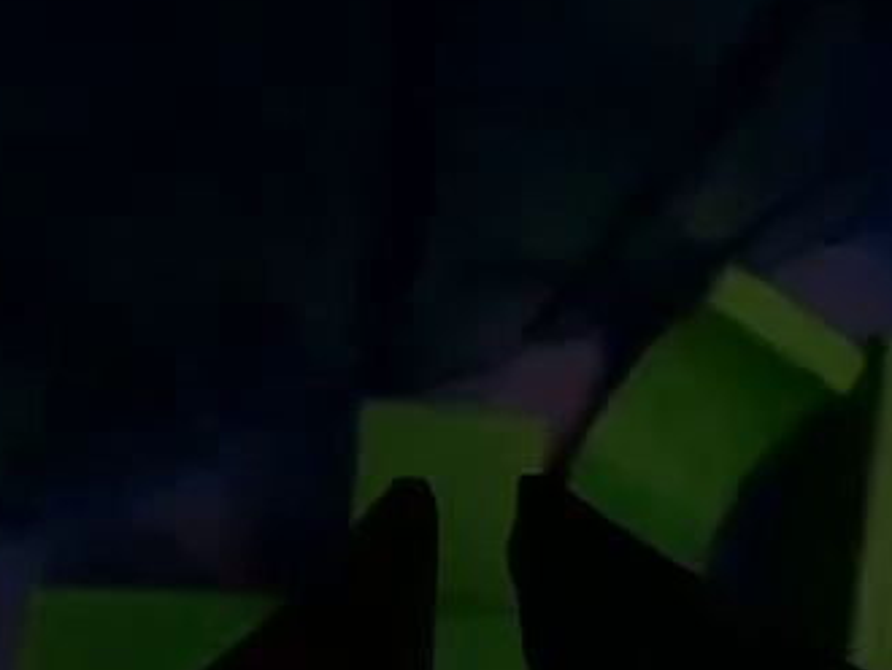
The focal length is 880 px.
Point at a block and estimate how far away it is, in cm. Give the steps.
Location: (750, 366)
Opposite edges: (641, 357), (762, 457)
Size in the image = √((762 - 641)² + (457 - 357)²) = 157 px
True size ≈ 3.2 cm
Distance from the camera = focal length × true size / size in the image = 880 × 3.2 / 157 = 17.9 cm
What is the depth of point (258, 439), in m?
0.175
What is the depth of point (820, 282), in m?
0.193
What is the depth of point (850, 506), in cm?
15.9
